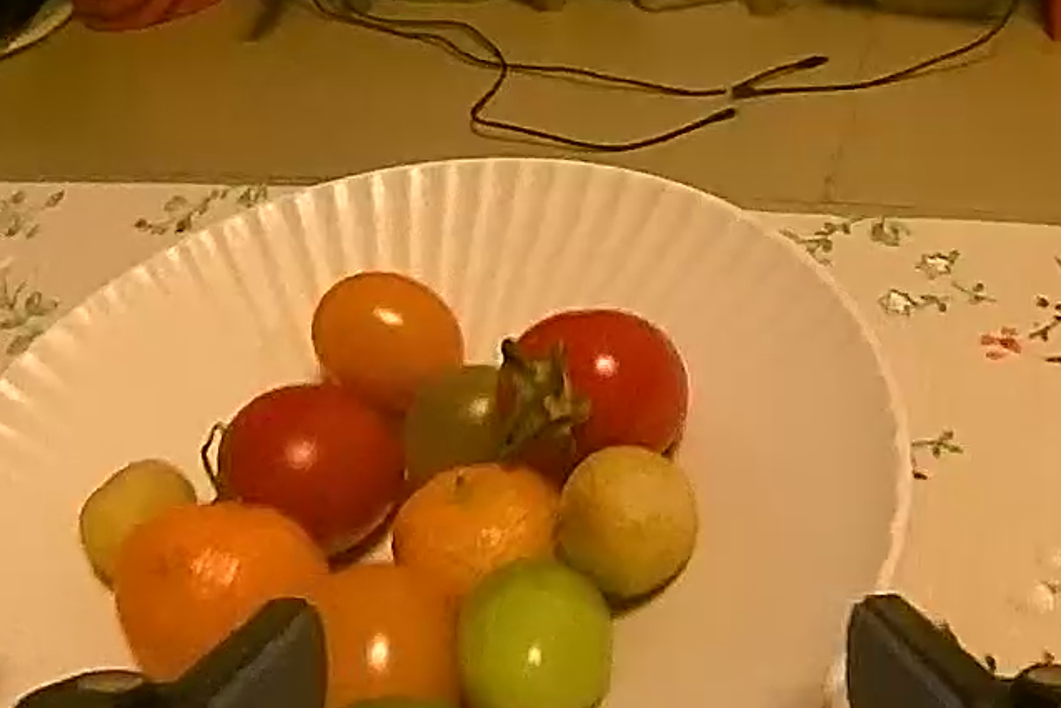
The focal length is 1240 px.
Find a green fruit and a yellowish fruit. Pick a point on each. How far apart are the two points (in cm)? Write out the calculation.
Green fruit: pixel (533, 632), depth ≈ 20.2 cm
Yellowish fruit: pixel (137, 490), depth ≈ 25.0 cm
Gap in the image plane ≈ 8.8 cm
Depth gap = 25.0 - 20.2 = 4.8 cm
Total distance = √(gap in the image plane² + depth gap²) = √(8.8² + 4.8²) = 10.0 cm
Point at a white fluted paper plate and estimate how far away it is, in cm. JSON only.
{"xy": [793, 452], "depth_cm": 23.7}
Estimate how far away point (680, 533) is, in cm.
22.3
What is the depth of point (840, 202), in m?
0.938
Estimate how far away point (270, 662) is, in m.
0.114
